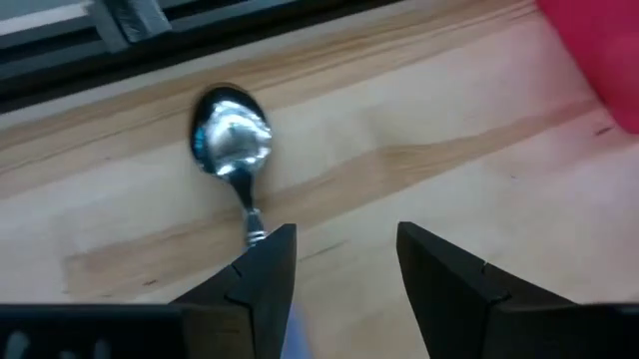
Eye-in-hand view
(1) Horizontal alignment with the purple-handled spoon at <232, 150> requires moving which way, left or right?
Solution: left
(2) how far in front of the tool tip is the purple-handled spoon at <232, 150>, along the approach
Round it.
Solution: roughly 0.04 metres
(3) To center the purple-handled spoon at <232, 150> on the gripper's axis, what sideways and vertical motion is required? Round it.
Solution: left: 0.05 metres, up: 0.02 metres
